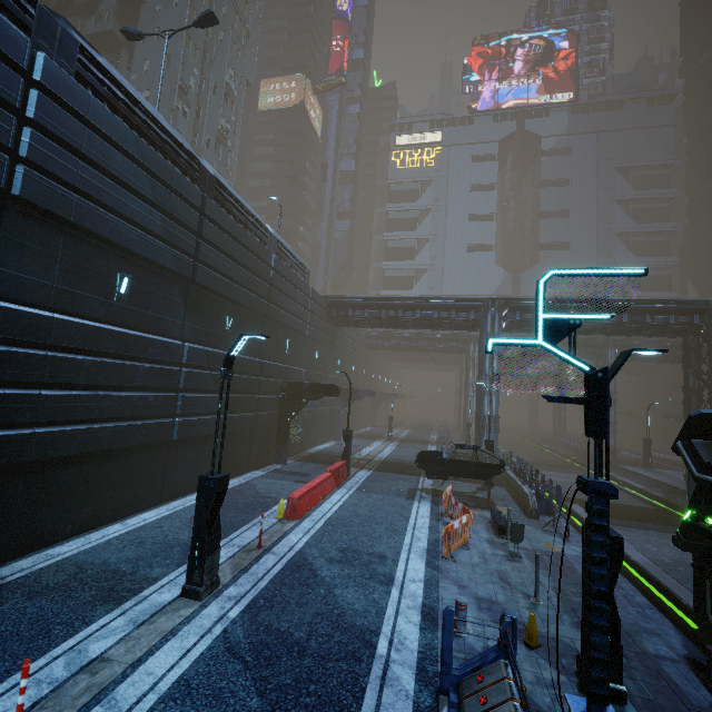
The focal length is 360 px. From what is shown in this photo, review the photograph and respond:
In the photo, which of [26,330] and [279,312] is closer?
[26,330]

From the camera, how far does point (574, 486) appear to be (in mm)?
26125

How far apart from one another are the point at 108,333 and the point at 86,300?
1.02 metres

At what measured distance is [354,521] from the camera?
41.5 feet

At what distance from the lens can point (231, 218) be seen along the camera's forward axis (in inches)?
624

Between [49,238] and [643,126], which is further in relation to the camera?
[643,126]

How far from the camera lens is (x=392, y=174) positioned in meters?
72.4

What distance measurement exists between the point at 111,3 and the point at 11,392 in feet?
146

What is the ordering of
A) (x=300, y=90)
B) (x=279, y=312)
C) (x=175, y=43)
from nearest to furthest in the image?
(x=279, y=312), (x=175, y=43), (x=300, y=90)

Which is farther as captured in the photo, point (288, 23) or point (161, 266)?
point (288, 23)

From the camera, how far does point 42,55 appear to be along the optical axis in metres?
8.32

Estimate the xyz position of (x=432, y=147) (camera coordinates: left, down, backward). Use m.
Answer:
(-15.23, -41.67, -71.12)

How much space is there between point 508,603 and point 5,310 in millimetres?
13068

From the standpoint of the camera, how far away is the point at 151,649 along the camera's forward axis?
601 centimetres

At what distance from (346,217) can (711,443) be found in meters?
67.5

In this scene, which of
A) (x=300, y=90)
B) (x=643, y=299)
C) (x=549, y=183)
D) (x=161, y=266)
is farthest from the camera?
(x=549, y=183)

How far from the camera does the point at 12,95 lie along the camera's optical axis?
7.79 metres

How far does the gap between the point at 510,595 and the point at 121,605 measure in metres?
8.48

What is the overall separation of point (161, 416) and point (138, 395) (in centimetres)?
141

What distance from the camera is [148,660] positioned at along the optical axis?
5781 mm

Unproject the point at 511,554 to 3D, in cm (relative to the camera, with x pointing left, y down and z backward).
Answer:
(-470, 602, -1079)

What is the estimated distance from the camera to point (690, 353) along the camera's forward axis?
82.5ft

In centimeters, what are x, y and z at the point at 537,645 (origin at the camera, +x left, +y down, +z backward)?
(-346, 552, -678)
